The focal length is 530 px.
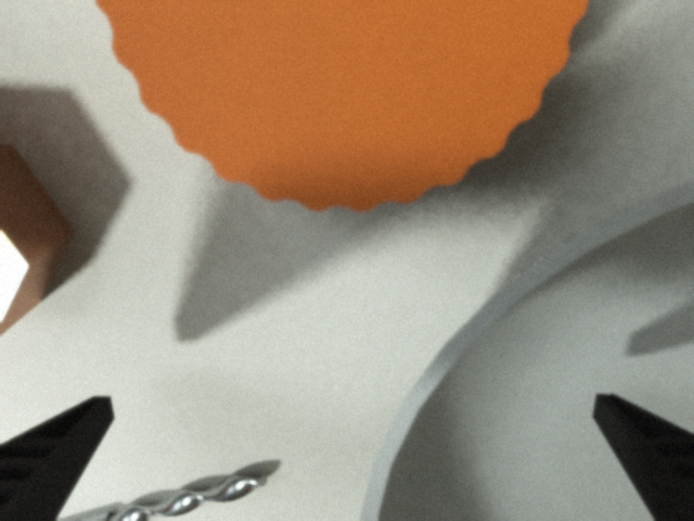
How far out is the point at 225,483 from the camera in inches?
4.90

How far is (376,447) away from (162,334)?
54 mm

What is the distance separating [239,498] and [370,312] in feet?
0.18

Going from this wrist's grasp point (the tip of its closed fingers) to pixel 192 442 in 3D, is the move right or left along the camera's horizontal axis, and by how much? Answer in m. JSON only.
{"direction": "left", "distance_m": 0.037}

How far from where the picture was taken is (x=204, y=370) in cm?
11.5

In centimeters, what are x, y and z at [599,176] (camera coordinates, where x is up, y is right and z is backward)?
(1.6, 4.7, -9.9)

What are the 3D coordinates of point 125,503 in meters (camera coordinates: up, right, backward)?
(-0.059, -0.054, -0.129)

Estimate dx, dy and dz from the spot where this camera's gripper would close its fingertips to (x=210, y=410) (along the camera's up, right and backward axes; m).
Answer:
(-0.006, -0.031, -0.019)

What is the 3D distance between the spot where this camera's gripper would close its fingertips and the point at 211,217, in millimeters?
45

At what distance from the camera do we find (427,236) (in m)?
0.10

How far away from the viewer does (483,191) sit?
0.329 ft

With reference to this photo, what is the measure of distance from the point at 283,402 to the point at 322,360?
14mm

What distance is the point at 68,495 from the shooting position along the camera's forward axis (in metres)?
0.09

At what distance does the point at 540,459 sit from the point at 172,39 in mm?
110

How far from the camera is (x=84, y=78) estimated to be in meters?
0.09

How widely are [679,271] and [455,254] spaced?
41mm

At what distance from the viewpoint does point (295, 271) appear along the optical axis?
10.6 centimetres

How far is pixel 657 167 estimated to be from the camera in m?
0.10

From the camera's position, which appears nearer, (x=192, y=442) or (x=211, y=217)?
(x=211, y=217)

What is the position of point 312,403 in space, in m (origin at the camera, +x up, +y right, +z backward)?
(-0.032, -0.008, -0.118)

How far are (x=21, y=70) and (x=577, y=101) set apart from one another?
0.318 ft

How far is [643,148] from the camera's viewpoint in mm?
97
